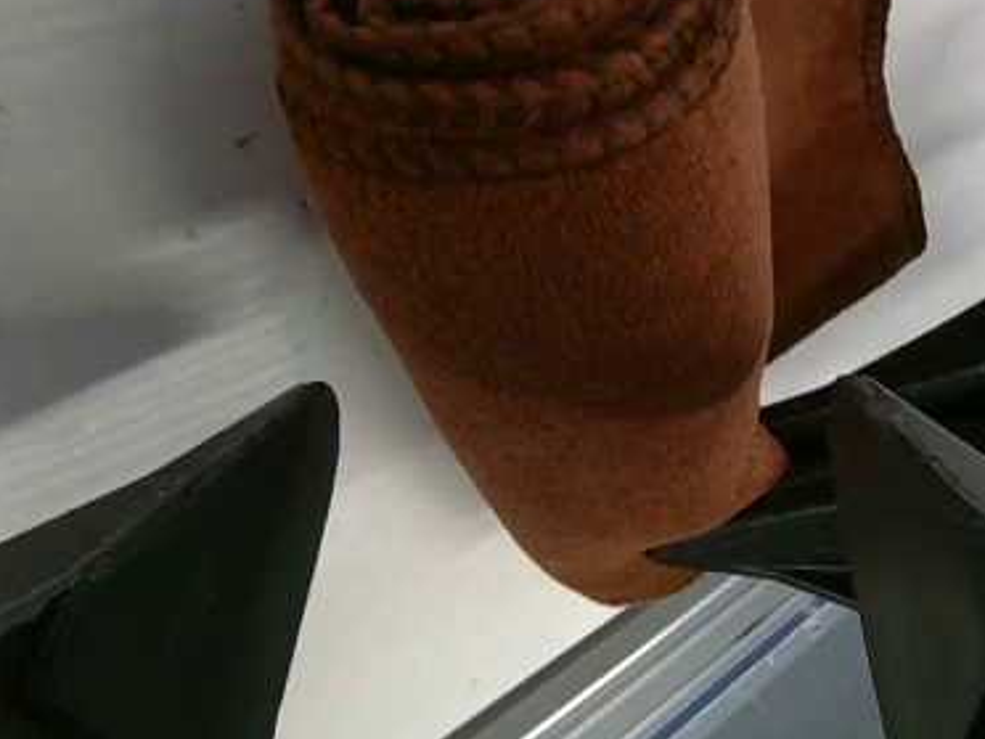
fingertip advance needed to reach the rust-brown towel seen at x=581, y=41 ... 1.4 centimeters
